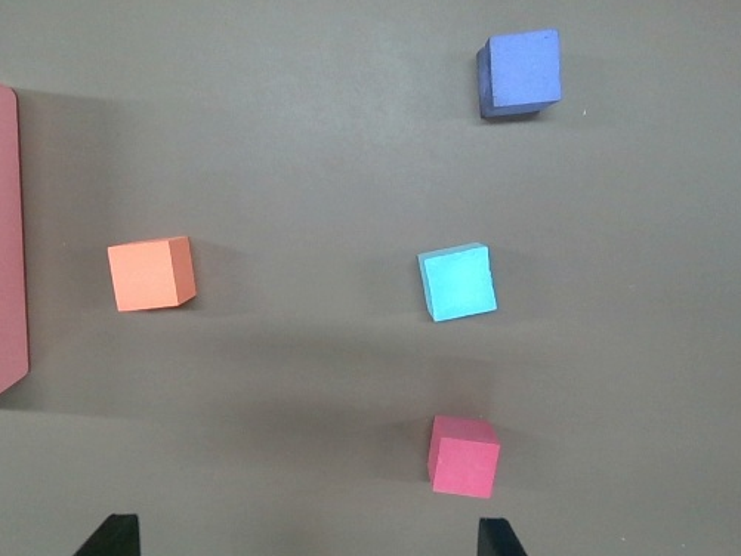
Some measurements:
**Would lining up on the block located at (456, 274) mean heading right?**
yes

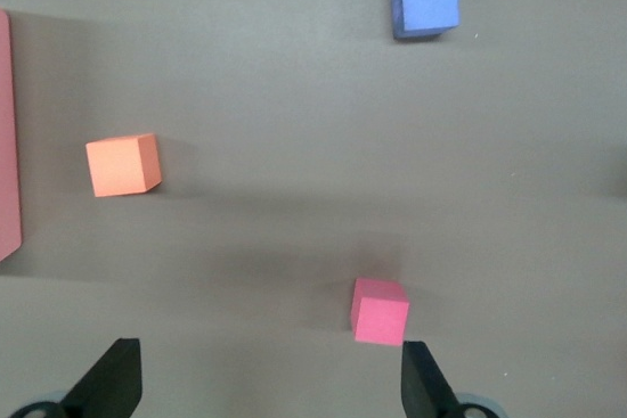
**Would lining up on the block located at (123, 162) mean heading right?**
no

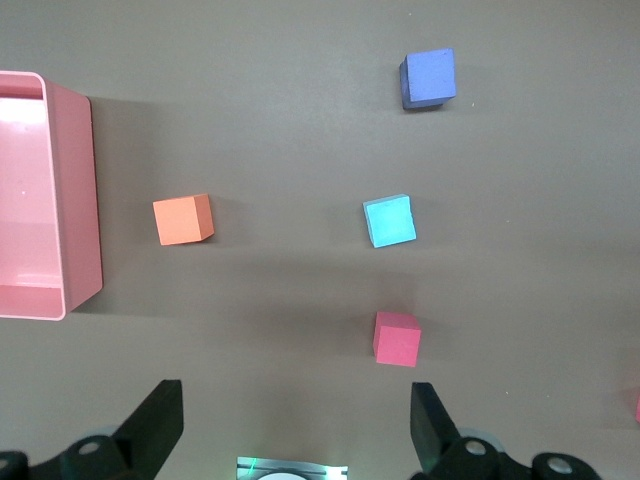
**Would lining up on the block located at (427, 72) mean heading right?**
yes

